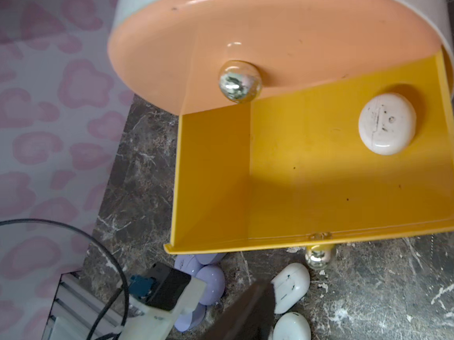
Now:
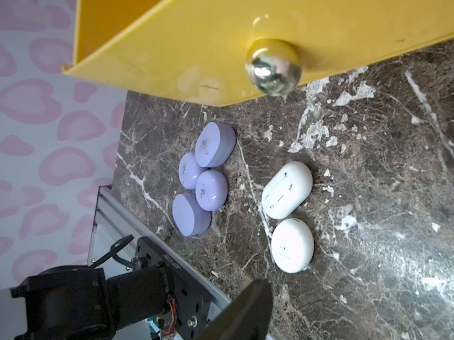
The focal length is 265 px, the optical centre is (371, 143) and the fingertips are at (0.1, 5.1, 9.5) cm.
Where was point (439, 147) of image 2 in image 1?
[410, 256]
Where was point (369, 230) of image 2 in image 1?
[358, 321]
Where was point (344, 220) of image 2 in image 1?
[337, 312]
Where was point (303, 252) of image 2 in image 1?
out of view
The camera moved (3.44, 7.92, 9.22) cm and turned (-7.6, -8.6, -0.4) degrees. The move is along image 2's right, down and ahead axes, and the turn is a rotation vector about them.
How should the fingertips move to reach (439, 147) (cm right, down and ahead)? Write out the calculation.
Match in image 1: (410, 256)
Lens distortion: small, but non-square pixels can throw off triangulation
Estimated depth ≈ 21.9 cm
Right of the camera = (x − centre x) × depth ÷ focal length = (439 − 371) × 21.9 ÷ 265 = 5.6 cm
Down from the camera = (y − centre y) × depth ÷ focal length = (147 − 143) × 21.9 ÷ 265 = 0.3 cm
From the fingertips = (right, down, depth) − fingertips = (5.6, 0.3, 21.9) − (0.1, 5.1, 9.5) = (5.5, -4.8, 12.4) cm
If I closed now, would that point be between the fingertips? no
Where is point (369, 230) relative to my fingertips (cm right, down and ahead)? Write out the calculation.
Match in image 1: (358, 321)
Lens distortion: small, but non-square pixels can throw off triangulation
Estimated depth ≈ 24.6 cm
Right of the camera ≈ -0.2 cm
Down from the camera ≈ 7.5 cm
From the fingertips = (right, down, depth) − fingertips = (-0.2, 7.5, 24.6) − (0.1, 5.1, 9.5) = (-0.3, 2.4, 15.1) cm
If I closed now, would that point be between the fingertips? no
